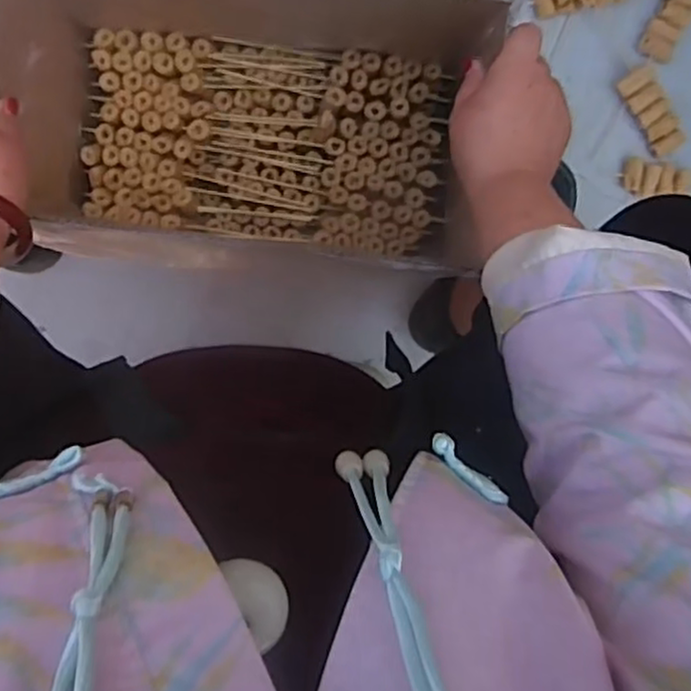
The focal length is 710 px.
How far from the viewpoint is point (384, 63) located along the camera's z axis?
65.6cm

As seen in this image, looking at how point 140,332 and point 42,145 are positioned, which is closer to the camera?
point 42,145

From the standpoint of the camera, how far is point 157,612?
8.99 inches

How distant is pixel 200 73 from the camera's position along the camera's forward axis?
0.667 meters

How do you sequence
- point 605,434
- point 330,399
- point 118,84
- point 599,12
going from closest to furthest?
1. point 605,434
2. point 330,399
3. point 118,84
4. point 599,12

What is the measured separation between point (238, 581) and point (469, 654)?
0.264 feet

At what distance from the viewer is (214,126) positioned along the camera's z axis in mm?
691

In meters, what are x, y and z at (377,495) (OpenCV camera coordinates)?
(0.013, 0.059, 0.281)

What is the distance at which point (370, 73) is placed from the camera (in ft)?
2.156

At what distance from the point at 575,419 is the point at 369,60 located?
44.6cm

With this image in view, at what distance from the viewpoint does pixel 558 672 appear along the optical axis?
0.749 feet

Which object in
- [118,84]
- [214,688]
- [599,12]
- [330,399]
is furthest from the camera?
[599,12]

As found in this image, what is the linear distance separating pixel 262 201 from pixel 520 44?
0.997 feet

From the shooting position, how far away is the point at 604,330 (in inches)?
14.03

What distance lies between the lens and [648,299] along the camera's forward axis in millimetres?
375

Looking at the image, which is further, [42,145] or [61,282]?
[61,282]

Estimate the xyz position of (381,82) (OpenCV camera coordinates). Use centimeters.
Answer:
(3.4, -24.7, 66.0)

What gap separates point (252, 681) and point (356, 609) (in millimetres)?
42

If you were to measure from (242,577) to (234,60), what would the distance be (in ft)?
1.835

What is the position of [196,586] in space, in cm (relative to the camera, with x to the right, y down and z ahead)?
(-5.0, 8.1, 23.6)

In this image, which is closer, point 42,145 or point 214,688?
point 214,688

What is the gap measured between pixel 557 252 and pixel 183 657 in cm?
27.8

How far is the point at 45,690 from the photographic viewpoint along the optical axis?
205mm
